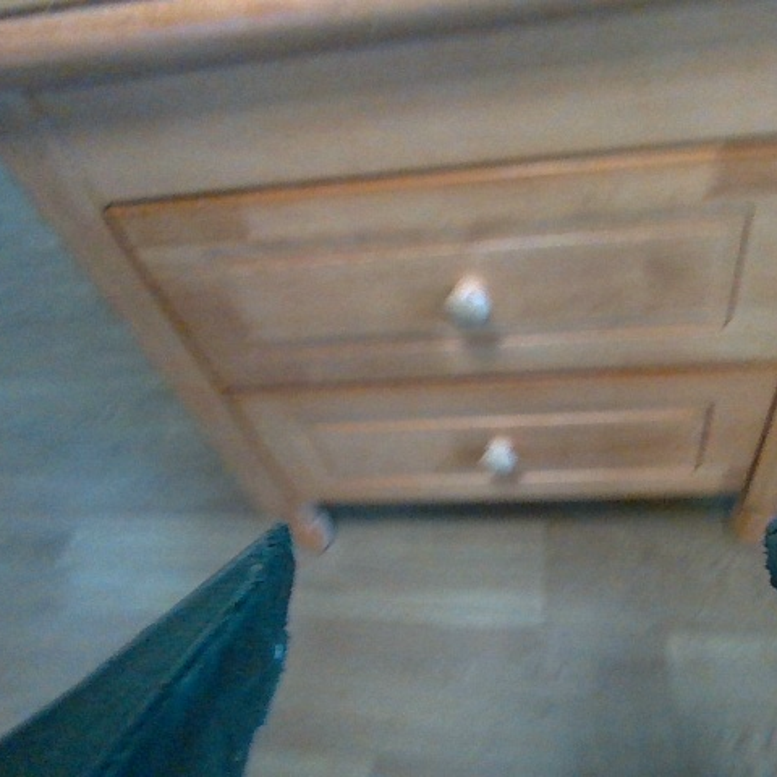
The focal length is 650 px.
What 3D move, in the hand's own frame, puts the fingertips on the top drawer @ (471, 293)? left 0.8 cm, down 5.8 cm, forward 25.6 cm
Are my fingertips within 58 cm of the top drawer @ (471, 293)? yes
